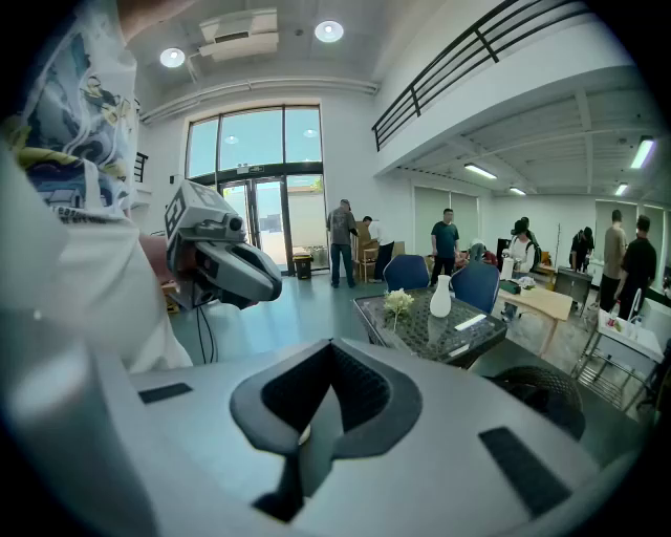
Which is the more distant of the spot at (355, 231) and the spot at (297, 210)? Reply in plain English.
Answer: It would be the spot at (297, 210).
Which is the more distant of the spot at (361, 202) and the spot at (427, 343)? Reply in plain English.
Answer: It would be the spot at (361, 202).
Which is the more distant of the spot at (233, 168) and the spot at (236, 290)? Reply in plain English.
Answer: It would be the spot at (233, 168).
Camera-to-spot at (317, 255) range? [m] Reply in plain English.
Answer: Around 4.01 m.
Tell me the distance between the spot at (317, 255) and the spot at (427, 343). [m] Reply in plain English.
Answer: My estimate is 3.60 m.
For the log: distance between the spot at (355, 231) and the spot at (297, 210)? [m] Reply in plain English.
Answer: About 1.72 m, straight-line.
